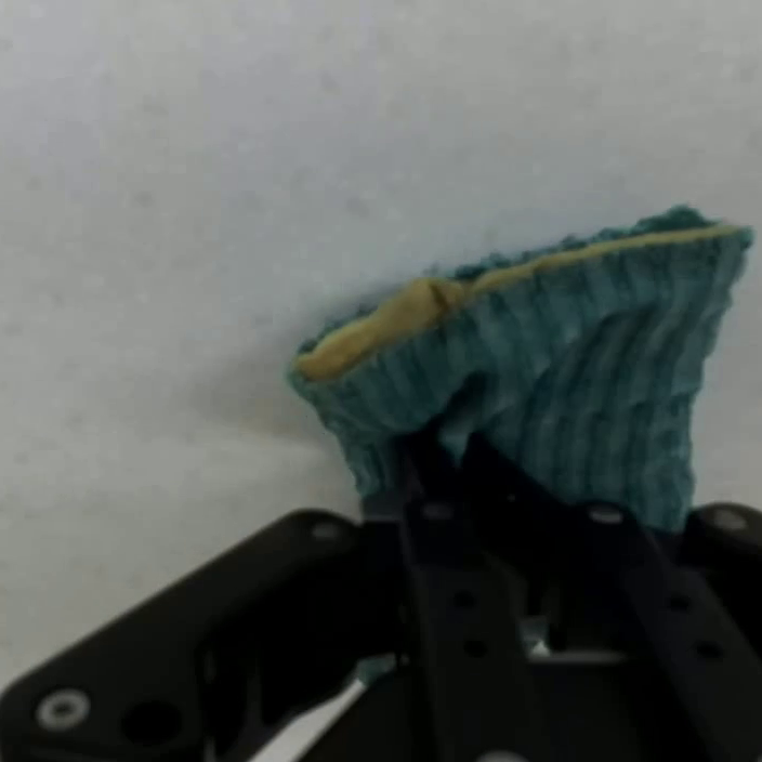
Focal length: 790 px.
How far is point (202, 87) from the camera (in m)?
0.137
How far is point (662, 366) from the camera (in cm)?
14.4
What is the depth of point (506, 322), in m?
0.138
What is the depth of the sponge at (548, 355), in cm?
14.5
